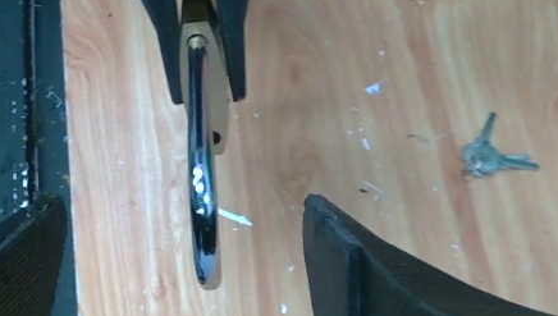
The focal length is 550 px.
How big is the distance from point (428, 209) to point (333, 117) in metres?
0.088

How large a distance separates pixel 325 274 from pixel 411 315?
48mm

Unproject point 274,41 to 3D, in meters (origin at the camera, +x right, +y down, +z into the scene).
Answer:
(-0.004, -0.087, 0.410)

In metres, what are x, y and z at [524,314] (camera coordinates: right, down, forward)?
(0.032, 0.021, 0.078)

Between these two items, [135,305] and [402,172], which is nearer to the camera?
[135,305]

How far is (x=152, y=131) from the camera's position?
39.1 cm

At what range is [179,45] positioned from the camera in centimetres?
18.6

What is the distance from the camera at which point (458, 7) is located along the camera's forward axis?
0.421 metres

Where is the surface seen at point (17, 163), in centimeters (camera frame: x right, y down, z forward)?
(-19.1, 0.4, 38.2)

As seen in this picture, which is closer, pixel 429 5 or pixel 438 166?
pixel 438 166

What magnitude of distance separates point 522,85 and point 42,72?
35.2 centimetres

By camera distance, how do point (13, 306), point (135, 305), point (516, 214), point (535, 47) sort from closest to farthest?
point (13, 306) → point (135, 305) → point (516, 214) → point (535, 47)

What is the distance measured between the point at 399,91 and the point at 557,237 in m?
0.138

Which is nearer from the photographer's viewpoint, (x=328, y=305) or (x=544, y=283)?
(x=328, y=305)

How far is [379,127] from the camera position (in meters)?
0.397

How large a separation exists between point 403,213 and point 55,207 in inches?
11.42

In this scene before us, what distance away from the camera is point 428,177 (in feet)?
1.281

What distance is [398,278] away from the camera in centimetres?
9.1

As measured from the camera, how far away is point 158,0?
0.190 m

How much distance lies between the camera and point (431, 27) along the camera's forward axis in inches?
16.41

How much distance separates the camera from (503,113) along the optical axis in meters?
0.403

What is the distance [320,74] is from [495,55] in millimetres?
125

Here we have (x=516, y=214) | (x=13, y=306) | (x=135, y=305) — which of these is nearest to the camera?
(x=13, y=306)
